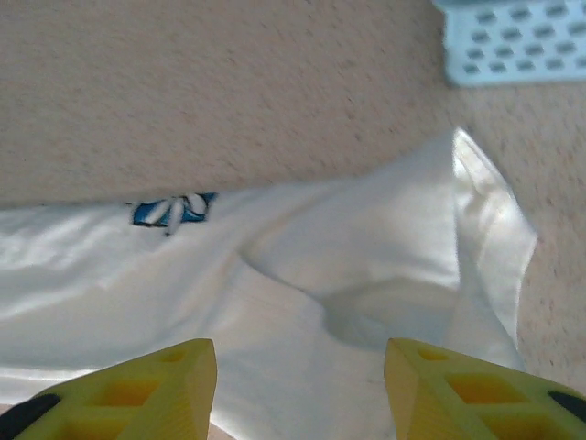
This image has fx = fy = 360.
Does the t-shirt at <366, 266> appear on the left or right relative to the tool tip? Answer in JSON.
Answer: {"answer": "right"}
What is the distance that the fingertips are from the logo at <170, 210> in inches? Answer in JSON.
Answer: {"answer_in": 8.2}
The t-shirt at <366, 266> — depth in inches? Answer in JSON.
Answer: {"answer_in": 9.2}
